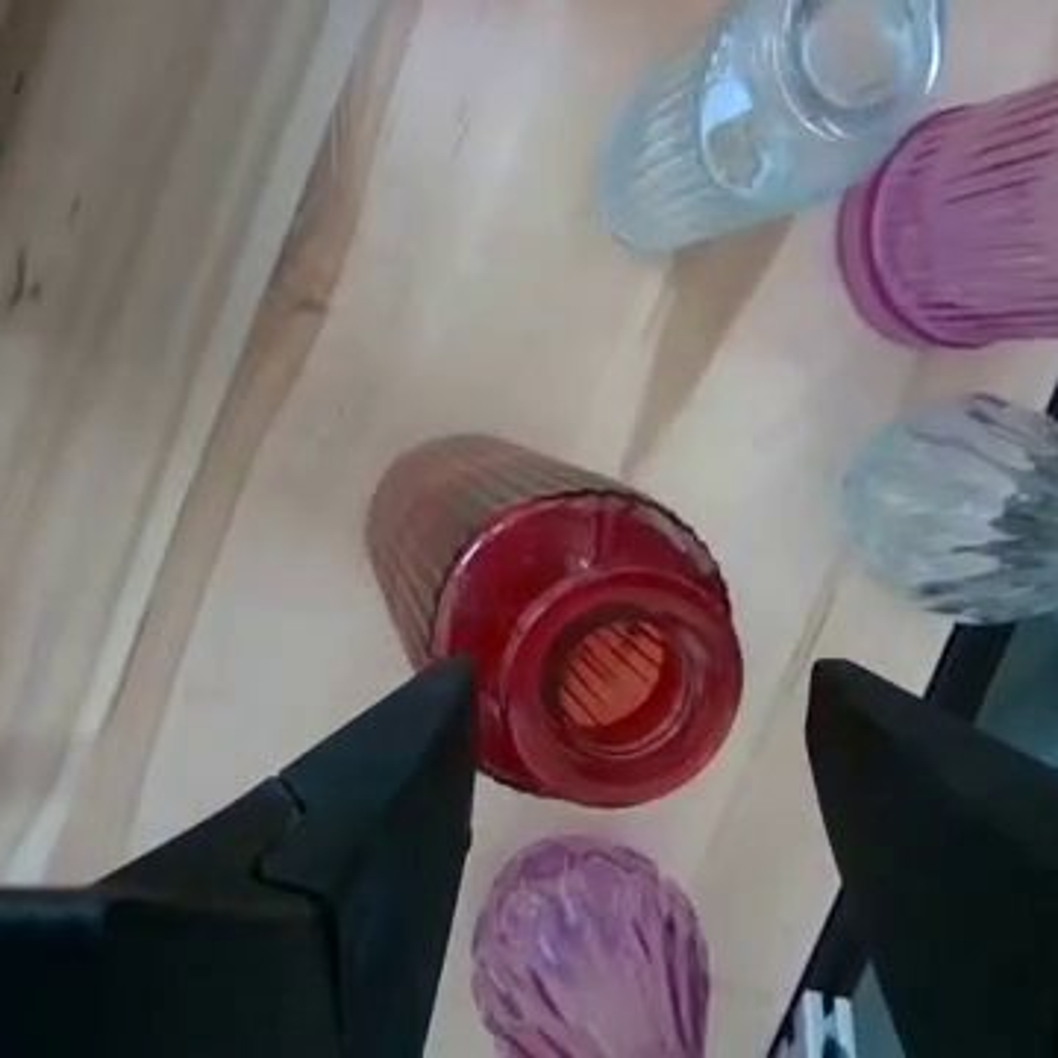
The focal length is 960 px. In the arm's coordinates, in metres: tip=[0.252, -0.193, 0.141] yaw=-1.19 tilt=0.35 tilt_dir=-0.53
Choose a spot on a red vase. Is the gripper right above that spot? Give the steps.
Red vase: at (548, 577)
Spot straight below the gripper: (593, 648)
Offset right in the picture ~ -0.006 m
Offset up in the picture ~ 0.011 m
Picture right, in the arm's axes = (cos(yaw), sin(yaw)) = (cos(-1.19), sin(-1.19)) = (0.372, -0.928)
Picture up, in the arm's axes = (-sin(yaw), cos(yaw)) = (0.928, 0.372)
Move = offset right * picture right + offset up * picture up = -0.006 * (0.372, -0.928) + 0.011 * (0.928, 0.372) = (0.008, 0.010) m
New position = tip + move = (0.252, -0.193) + (0.008, 0.010) = (0.260, -0.183) m
Distance to move = sqrt(0.008**2 + 0.010**2) = 0.013 m
Lined up (within 0.02 m)? 0.013 < 0.02, so yes
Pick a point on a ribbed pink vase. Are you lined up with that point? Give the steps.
Ribbed pink vase: at (586, 936)
Spot straight below the gripper: (593, 648)
Offset right in the picture ~ 0.024 m
Offset up in the picture ~ -0.095 m
Picture right, in the arm's axes = (cos(yaw), sin(yaw)) = (cos(-1.19), sin(-1.19)) = (0.372, -0.928)
Picture up, in the arm's axes = (-sin(yaw), cos(yaw)) = (0.928, 0.372)
Move = offset right * picture right + offset up * picture up = 0.024 * (0.372, -0.928) + (-0.095) * (0.928, 0.372) = (-0.079, -0.058) m
New position = tip + move = (0.252, -0.193) + (-0.079, -0.058) = (0.173, -0.251) m
Distance to move = sqrt((-0.079)**2 + (-0.058)**2) = 0.098 m
Lined up (within 0.02 m)? 0.098 >= 0.02, so no
